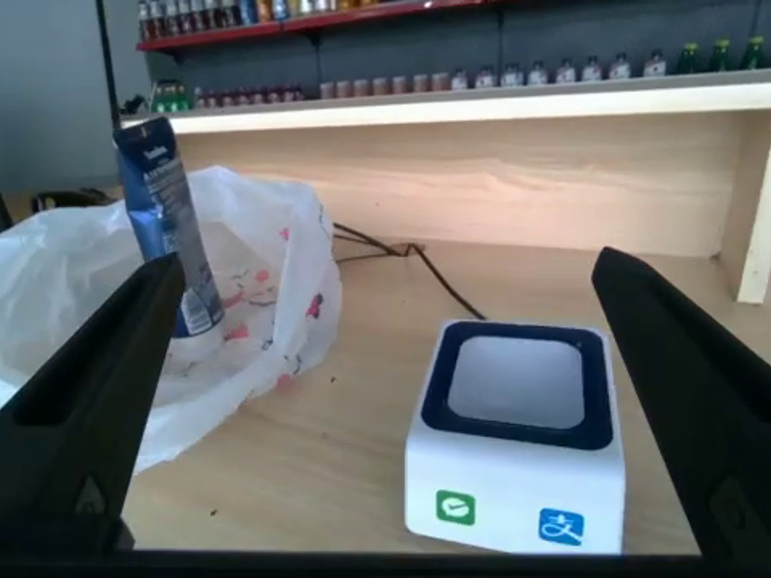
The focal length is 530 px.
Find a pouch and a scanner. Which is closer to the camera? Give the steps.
Pouch: pixel (164, 203), depth ≈ 40.3 cm
Scanner: pixel (518, 426), depth ≈ 24.3 cm
Compare the depths: 24.3 < 40.3
Closer: scanner
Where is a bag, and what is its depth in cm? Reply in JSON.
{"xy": [53, 305], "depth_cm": 41.1}
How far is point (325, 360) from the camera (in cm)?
43.8
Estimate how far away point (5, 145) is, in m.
0.731
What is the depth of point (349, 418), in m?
0.364
